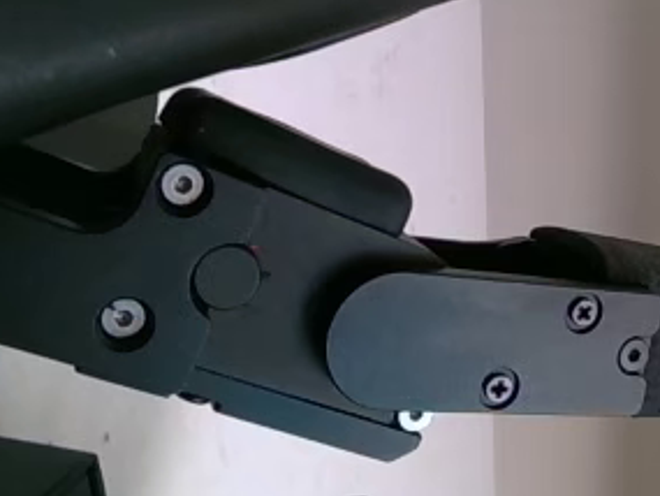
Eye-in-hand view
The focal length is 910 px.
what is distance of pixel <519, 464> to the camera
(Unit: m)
0.639 metres.

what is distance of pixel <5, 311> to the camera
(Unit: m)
0.083 metres.

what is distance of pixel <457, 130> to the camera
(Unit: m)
0.481 metres.

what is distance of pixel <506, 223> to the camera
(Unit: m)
0.545 metres.

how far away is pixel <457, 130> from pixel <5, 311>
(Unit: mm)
415 millimetres.

